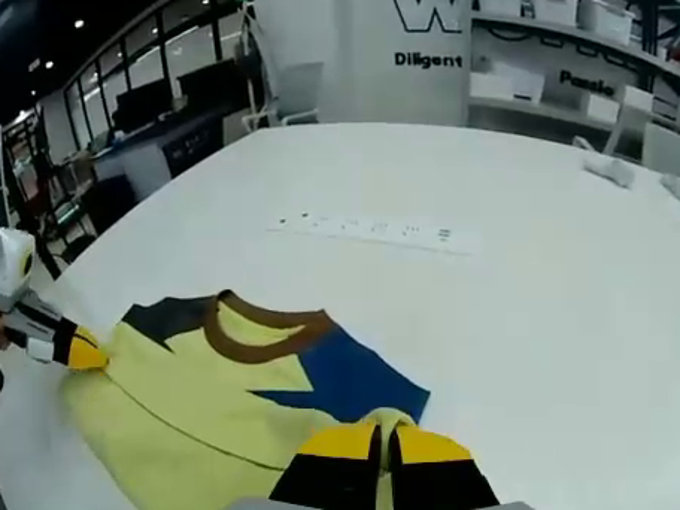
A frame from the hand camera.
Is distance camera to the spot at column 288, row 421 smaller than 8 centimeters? No
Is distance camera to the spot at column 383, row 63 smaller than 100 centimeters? No
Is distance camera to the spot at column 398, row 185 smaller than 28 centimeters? No
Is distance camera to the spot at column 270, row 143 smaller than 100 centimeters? Yes
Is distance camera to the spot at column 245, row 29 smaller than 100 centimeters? No
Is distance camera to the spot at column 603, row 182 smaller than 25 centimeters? No
